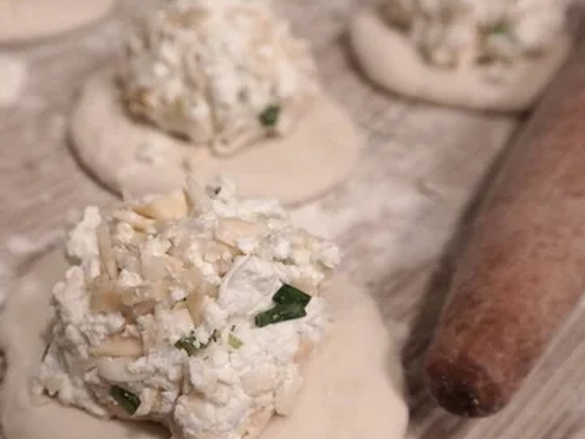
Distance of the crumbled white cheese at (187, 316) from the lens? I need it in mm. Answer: ~315 mm
